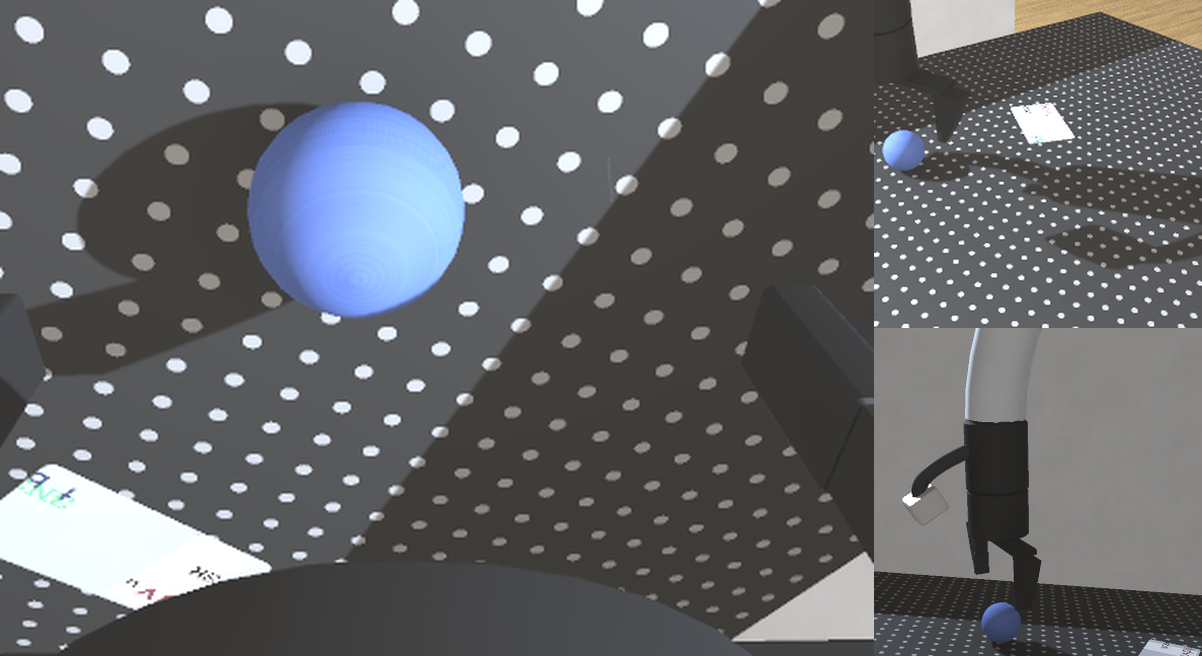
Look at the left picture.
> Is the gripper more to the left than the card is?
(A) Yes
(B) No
B
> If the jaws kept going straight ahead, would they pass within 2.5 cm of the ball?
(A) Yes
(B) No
A
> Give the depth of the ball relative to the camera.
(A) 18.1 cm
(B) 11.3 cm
B
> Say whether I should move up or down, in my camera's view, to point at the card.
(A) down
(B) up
A
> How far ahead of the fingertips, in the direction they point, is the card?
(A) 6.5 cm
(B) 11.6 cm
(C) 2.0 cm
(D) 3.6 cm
A
